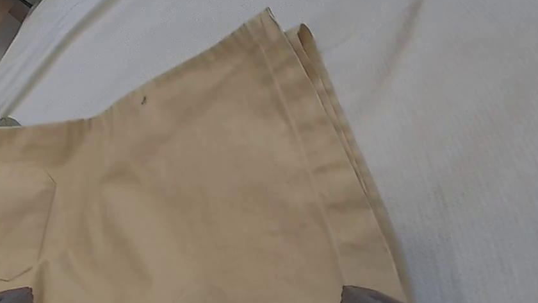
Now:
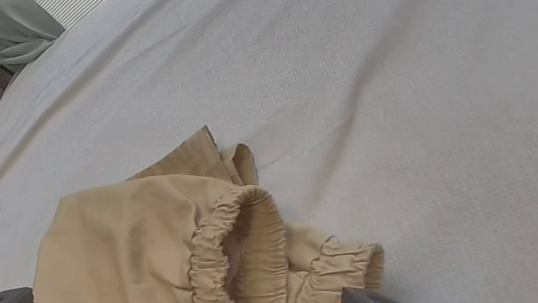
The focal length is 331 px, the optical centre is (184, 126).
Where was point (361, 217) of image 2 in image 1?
[437, 84]
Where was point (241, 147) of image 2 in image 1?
[303, 28]
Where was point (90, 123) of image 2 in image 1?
[125, 32]
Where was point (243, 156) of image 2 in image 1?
[306, 37]
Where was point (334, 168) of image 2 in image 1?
[404, 44]
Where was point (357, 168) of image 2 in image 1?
[428, 43]
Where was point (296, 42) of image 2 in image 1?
out of view
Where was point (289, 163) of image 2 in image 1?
[356, 42]
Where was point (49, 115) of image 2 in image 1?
[77, 32]
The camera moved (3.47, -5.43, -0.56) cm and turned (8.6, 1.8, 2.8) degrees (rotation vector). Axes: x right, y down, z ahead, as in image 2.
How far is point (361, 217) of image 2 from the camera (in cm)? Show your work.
Match in image 1: (437, 84)
Lens distortion: too large to triangulate
Depth by eye ≈ 16.2 cm
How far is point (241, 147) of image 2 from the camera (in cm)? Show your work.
Match in image 1: (303, 28)
Lens distortion: too large to triangulate
Depth by eye ≈ 24.1 cm
